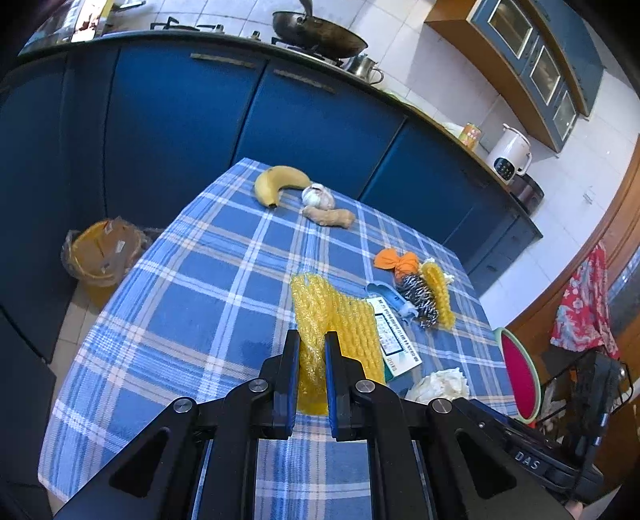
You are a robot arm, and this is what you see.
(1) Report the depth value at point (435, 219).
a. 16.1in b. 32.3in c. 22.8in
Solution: b
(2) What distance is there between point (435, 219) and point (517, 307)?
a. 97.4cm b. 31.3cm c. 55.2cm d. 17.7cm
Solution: a
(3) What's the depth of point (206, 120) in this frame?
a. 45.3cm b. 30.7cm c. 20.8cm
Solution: a
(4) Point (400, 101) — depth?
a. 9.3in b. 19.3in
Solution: b
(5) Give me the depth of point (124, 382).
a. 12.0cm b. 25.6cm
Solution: a
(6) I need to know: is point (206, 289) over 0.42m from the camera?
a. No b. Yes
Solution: a
